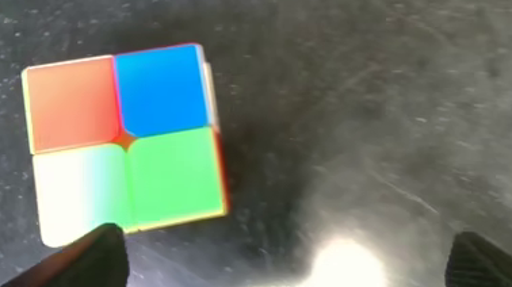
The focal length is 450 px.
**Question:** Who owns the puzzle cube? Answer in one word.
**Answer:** Unknown

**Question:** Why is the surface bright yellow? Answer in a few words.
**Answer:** It isn't; it's dark and speckled.

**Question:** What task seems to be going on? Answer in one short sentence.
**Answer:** The gripper seems to be reaching to pick up a colorful puzzle cube.

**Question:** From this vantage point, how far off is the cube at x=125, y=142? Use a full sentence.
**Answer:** The picture puts the cube at x=125, y=142 at a depth of 12.6 cm.

